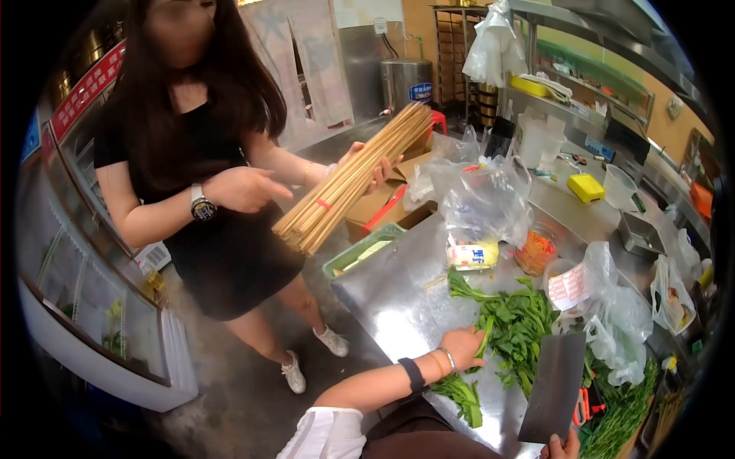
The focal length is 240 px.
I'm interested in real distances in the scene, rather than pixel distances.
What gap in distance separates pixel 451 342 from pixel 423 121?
0.45 m

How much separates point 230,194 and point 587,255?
0.77 metres

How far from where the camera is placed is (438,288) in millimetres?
585

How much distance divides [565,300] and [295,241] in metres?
0.67

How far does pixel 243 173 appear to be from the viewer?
334 mm

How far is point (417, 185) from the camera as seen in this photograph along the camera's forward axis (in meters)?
1.34

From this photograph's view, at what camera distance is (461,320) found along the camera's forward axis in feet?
1.70

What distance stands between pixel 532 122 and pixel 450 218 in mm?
451

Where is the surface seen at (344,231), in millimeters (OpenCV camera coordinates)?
(-192, -4, 1601)

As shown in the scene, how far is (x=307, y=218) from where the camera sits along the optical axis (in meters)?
0.34

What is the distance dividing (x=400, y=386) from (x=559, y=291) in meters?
0.49

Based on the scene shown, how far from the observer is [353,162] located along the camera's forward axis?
1.251 ft

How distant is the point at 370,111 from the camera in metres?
2.93

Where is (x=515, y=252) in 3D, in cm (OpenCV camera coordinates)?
(43.6, 6.2, 61.8)

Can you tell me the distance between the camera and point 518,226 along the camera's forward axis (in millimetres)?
528

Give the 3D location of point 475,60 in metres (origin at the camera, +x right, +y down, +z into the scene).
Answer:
(0.280, -0.468, 0.462)

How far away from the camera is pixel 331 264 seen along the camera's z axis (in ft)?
3.11

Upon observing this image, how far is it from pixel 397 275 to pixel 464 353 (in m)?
0.29
